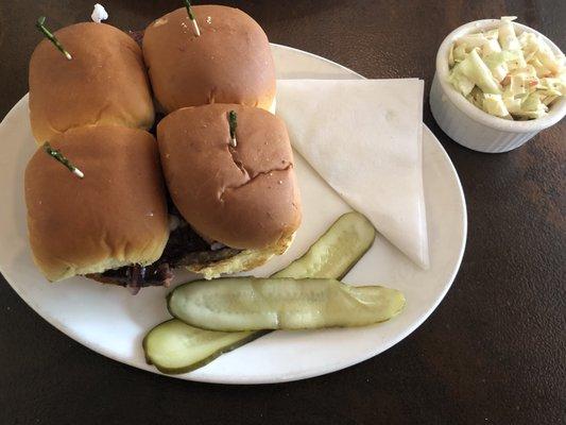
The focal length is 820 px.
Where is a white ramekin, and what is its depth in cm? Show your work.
Pixel: (473, 116)
Edge pixels: (436, 54), (519, 146)
Span in the image = √((519 − 436)² + (146 − 54)²) = 124 px
Actual span ≈ 6.7 cm
Depth = focal length × actual span / span in the image = 820 × 6.7 / 124 = 44.3 cm
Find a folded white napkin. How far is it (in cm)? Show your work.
Pixel: (364, 149)
Edge pixels: (318, 81), (428, 261)
Span in the image = √((428 − 318)² + (261 − 81)²) = 211 px
Actual span ≈ 11.5 cm
Depth = focal length × actual span / span in the image = 820 × 11.5 / 211 = 44.7 cm
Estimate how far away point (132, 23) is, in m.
0.491
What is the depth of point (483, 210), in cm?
45.7
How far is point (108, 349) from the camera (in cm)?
38.4
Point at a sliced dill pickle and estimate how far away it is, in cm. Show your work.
Pixel: (280, 303)
Edge pixels: (168, 303), (404, 305)
Span in the image = √((404 − 168)² + (305 − 303)²) = 236 px
Actual span ≈ 11.5 cm
Depth = focal length × actual span / span in the image = 820 × 11.5 / 236 = 40.0 cm
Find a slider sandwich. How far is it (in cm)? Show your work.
Pixel: (229, 185)
Edge pixels: (212, 106), (246, 268)
Span in the image = √((246 − 212)² + (268 − 106)²) = 166 px
Actual span ≈ 7.6 cm
Depth = focal length × actual span / span in the image = 820 × 7.6 / 166 = 37.5 cm
